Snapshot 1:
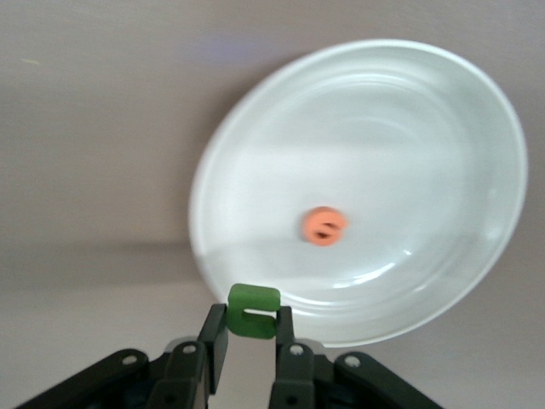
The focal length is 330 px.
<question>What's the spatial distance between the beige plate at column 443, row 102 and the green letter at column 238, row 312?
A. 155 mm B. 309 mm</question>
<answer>A. 155 mm</answer>
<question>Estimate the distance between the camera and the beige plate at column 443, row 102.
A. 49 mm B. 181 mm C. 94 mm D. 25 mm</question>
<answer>B. 181 mm</answer>
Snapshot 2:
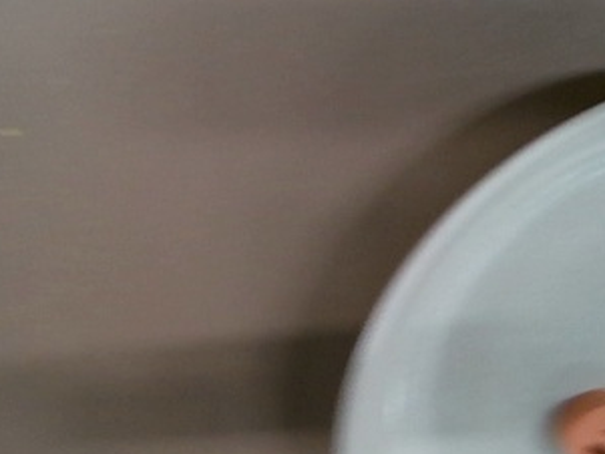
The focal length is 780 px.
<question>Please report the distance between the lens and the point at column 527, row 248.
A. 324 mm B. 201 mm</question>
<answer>B. 201 mm</answer>
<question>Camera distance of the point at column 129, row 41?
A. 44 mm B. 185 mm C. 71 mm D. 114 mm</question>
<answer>B. 185 mm</answer>
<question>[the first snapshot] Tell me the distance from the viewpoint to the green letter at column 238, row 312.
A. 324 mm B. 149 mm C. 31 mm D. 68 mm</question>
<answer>B. 149 mm</answer>
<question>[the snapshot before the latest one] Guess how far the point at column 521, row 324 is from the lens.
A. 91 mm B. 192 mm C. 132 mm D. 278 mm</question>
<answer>D. 278 mm</answer>
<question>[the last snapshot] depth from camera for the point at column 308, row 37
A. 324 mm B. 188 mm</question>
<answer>B. 188 mm</answer>
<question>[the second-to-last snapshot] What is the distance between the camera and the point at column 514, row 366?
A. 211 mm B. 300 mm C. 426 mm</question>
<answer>B. 300 mm</answer>
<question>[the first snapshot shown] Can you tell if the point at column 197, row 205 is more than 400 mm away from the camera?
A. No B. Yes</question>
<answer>A. No</answer>
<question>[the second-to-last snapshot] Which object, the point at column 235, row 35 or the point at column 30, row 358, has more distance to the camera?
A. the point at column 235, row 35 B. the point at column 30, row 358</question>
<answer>B. the point at column 30, row 358</answer>
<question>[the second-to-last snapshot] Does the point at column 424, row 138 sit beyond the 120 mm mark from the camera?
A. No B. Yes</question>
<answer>B. Yes</answer>
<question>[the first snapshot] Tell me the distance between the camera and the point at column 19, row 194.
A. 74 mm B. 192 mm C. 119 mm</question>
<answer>B. 192 mm</answer>
